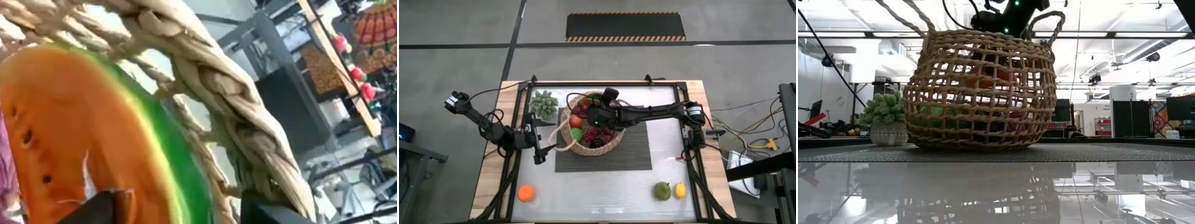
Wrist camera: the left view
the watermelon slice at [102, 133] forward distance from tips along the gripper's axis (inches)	0.2
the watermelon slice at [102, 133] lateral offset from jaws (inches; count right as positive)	-1.0
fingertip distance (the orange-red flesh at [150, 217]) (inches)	0.6
